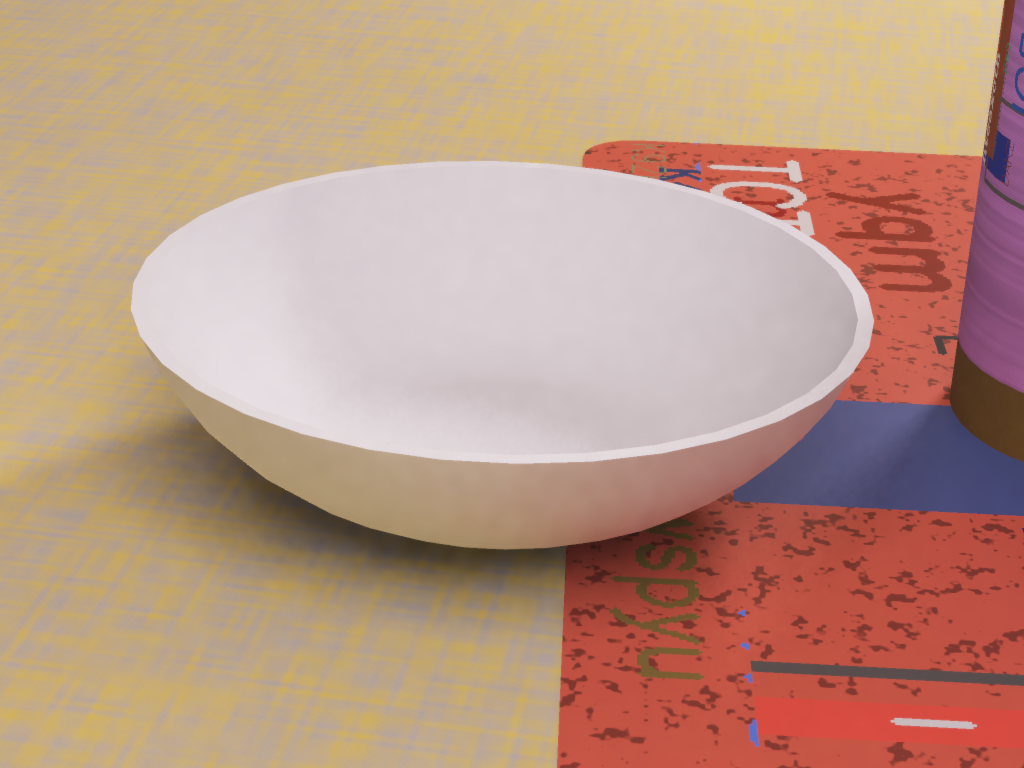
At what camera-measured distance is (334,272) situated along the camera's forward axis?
1.490 ft

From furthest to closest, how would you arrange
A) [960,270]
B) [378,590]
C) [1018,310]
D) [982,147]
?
1. [982,147]
2. [960,270]
3. [1018,310]
4. [378,590]

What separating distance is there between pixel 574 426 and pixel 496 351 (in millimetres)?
35

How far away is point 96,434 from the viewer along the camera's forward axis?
0.429 m

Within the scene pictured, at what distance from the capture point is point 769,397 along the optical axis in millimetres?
418

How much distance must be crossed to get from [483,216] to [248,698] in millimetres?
153

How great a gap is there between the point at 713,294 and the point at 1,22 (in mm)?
327

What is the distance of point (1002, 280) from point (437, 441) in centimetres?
11.8

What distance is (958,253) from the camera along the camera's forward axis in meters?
0.531

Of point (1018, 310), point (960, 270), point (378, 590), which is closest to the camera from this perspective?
point (378, 590)

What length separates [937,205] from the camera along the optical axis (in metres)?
0.561

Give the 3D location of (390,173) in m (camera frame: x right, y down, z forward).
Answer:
(-0.027, -0.046, 0.462)

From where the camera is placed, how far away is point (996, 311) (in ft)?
1.401

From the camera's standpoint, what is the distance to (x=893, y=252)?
1.739 ft

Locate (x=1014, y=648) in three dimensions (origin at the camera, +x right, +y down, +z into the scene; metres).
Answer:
(0.088, 0.046, 0.368)

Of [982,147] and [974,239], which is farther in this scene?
[982,147]

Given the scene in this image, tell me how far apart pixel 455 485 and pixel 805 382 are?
0.092 meters

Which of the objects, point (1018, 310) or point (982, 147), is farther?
point (982, 147)

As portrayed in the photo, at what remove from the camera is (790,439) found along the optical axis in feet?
1.219

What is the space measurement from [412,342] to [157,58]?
0.773 feet

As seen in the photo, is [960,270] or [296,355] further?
[960,270]

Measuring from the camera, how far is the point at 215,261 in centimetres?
43.2

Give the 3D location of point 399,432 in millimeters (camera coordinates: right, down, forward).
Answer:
(-23, 10, 425)
